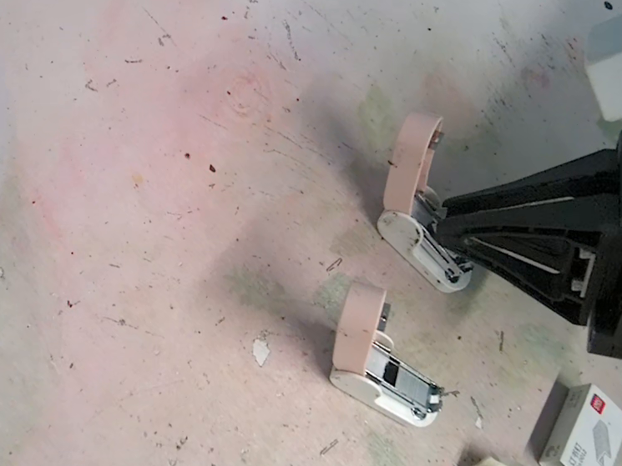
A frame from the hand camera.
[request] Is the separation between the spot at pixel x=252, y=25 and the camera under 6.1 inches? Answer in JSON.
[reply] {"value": false}
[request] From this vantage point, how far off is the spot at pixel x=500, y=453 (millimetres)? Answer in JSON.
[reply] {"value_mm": 356}
